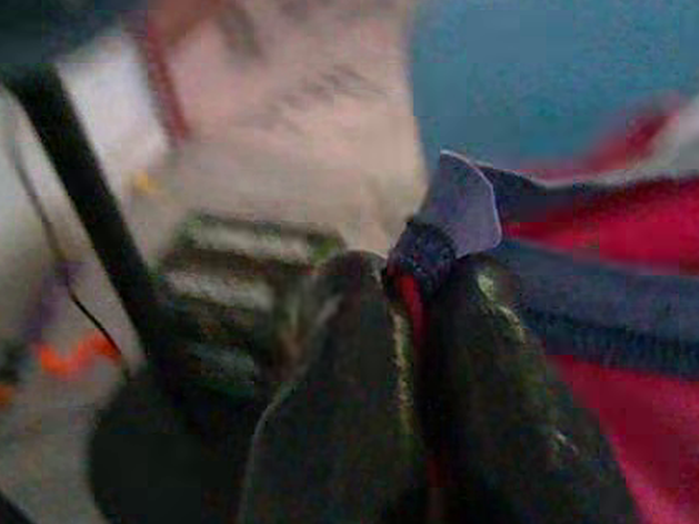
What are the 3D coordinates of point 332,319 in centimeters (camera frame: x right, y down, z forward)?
(-0.2, 0.6, 7.5)

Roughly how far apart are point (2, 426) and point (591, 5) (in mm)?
889

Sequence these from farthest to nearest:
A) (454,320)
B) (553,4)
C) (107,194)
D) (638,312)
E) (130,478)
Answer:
(130,478) > (107,194) > (553,4) > (638,312) > (454,320)

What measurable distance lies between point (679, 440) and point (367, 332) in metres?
0.054

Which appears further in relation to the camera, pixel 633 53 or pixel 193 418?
pixel 193 418

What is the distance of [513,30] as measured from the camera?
0.310 metres

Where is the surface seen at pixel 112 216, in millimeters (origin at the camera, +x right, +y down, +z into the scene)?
(-219, -42, 616)

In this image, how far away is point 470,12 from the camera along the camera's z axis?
0.307m

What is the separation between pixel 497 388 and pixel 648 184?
0.235ft

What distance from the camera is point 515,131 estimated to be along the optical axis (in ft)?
1.099

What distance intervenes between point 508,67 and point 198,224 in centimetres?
66.0

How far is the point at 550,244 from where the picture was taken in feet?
0.349

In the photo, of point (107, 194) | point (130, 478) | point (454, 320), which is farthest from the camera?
point (130, 478)

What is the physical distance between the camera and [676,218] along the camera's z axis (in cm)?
11.3

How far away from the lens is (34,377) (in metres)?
0.942

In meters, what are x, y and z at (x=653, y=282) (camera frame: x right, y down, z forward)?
(0.046, 0.003, 0.101)

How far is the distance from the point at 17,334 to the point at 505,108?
0.892m

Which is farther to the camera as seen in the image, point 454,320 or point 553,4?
point 553,4

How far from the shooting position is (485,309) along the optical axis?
7.6 centimetres

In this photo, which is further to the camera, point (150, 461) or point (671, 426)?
point (150, 461)

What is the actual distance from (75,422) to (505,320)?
92.5 cm

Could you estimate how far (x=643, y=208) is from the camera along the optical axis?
4.49 inches

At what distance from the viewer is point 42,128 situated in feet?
1.734
